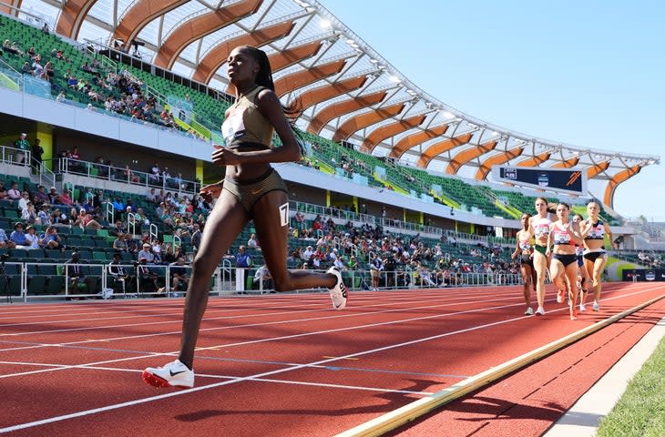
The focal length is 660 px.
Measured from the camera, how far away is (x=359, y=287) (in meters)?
28.9

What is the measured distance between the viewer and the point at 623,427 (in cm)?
338

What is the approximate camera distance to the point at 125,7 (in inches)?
1479

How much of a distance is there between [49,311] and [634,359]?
10514mm

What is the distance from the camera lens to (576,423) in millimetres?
3564

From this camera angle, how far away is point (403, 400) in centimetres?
424

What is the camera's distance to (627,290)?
1122 inches

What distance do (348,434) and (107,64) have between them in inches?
1265

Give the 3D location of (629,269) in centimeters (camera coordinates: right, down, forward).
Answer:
(2885, 499, 6412)

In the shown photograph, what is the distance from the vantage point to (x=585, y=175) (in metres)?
76.8

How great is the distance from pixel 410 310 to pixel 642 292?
1588 centimetres

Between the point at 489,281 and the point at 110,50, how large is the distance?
1066 inches

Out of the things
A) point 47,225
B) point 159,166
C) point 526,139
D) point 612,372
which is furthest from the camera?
point 526,139

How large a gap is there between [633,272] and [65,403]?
66.0m

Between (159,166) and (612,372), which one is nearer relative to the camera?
(612,372)

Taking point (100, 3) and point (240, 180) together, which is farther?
point (100, 3)

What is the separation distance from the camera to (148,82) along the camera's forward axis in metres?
36.3

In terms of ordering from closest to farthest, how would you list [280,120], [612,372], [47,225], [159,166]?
[280,120] → [612,372] → [47,225] → [159,166]

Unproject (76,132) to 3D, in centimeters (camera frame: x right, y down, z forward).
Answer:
(-1022, -344, 2645)

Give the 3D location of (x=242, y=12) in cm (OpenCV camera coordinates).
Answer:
(-514, -1183, 3791)

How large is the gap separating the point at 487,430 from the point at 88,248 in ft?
54.2

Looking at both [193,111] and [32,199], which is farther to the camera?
[193,111]

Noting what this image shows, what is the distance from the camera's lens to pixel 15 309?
43.3 feet
